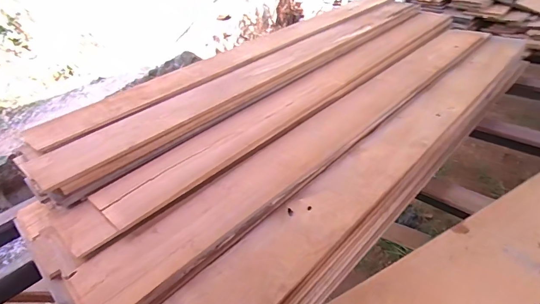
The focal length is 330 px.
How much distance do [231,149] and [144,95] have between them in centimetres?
44.1

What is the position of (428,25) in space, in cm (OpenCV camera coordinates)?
(94.2, -75.2, 196.4)

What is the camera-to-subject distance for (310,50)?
5.331 ft

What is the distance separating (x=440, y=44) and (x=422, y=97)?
0.52 m

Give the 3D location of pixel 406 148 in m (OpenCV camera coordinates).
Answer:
(0.458, -0.012, 1.105)

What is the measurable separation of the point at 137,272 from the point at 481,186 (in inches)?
99.48

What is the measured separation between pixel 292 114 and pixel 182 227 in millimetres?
615

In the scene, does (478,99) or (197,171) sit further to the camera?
(478,99)

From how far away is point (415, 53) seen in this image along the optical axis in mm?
1664

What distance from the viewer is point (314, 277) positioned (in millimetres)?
766

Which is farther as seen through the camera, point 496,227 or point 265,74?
point 265,74

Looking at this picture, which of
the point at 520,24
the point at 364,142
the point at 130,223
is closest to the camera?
the point at 130,223

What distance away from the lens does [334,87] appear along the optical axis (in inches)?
55.24

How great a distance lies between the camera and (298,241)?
0.81m

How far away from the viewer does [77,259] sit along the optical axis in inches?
31.12

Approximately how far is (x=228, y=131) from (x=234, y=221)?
397 mm

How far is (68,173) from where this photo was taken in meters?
1.00

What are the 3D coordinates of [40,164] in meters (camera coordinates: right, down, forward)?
(-0.723, 0.040, 1.015)

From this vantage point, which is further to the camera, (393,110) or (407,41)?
(407,41)

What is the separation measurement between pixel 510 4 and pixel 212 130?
233.9cm

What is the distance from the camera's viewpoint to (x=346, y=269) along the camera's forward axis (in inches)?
34.10

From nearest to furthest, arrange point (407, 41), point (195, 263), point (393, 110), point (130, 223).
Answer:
point (195, 263) < point (130, 223) < point (393, 110) < point (407, 41)

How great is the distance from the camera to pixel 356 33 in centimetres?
183.5
